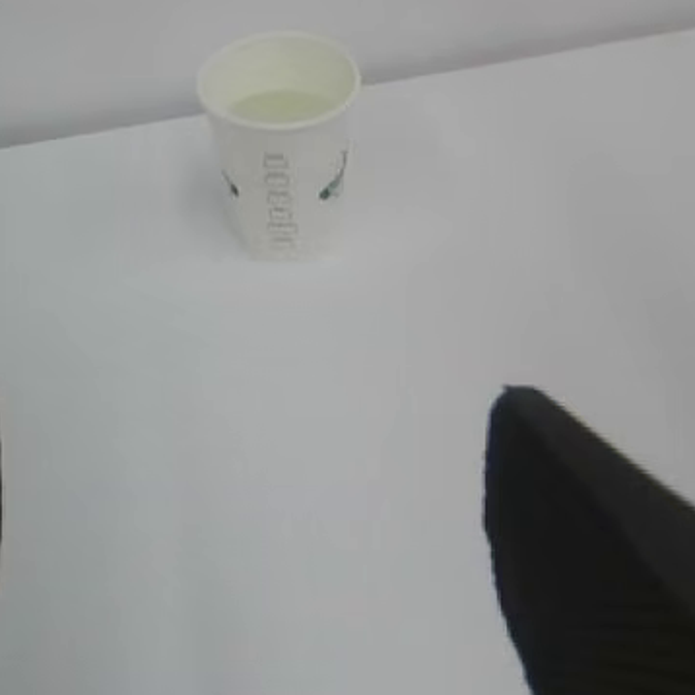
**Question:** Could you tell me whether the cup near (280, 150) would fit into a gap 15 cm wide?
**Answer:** yes

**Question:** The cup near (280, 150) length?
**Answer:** around 11.9 cm

